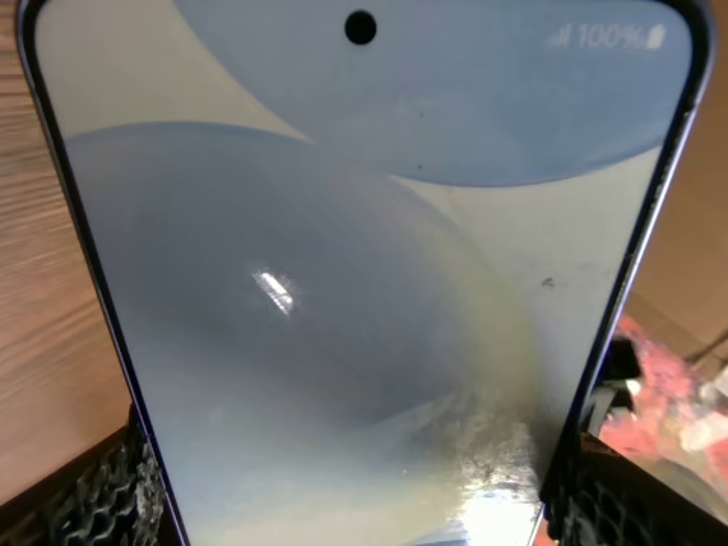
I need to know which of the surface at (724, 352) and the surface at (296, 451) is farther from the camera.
The surface at (724, 352)
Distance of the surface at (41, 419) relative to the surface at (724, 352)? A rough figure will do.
99 cm
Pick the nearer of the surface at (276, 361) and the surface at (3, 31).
The surface at (276, 361)
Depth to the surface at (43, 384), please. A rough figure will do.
27 cm
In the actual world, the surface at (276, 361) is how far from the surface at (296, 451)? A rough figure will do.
2 cm
